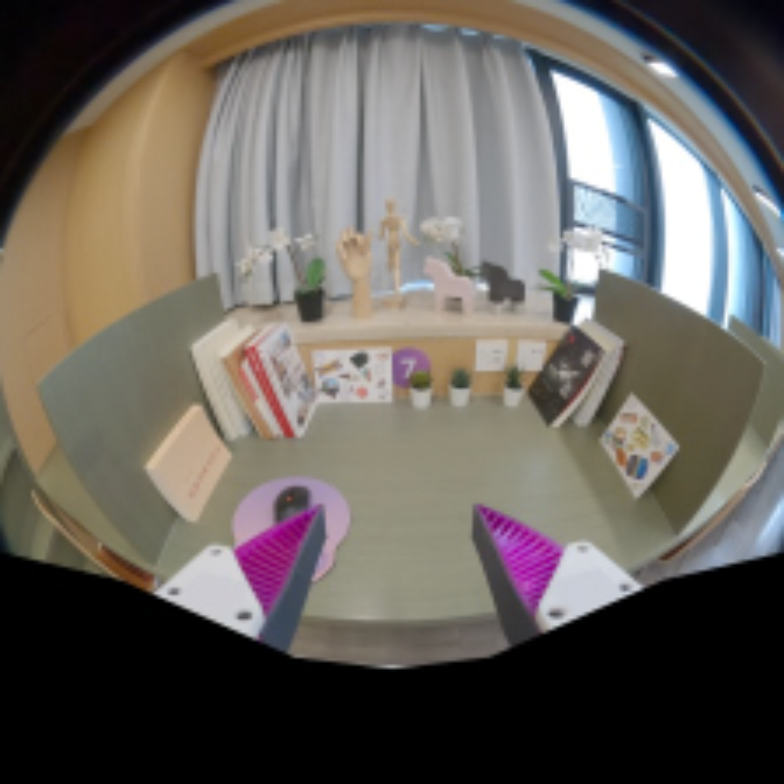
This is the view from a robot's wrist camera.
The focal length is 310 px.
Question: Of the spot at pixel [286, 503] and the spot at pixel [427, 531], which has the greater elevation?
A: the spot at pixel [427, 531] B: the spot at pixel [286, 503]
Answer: B

